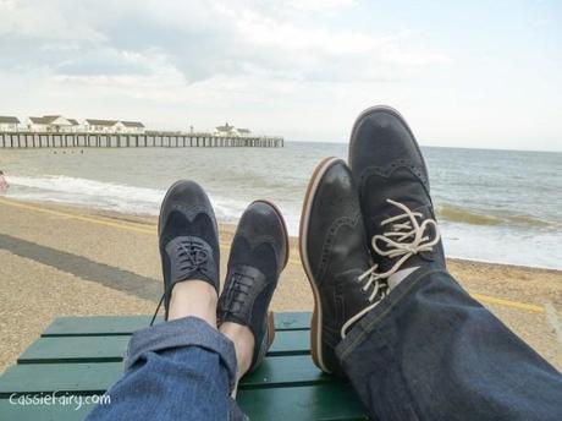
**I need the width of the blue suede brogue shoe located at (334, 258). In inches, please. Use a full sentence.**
Measured across, the blue suede brogue shoe located at (334, 258) comes to 3.5 in.

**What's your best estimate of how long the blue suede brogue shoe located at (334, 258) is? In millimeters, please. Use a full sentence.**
In the real world, the longest dimension of the blue suede brogue shoe located at (334, 258) is about 280 mm.

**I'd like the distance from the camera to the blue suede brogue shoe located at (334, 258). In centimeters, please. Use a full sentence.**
The distance between the lens and the blue suede brogue shoe located at (334, 258) is 85.5 cm.

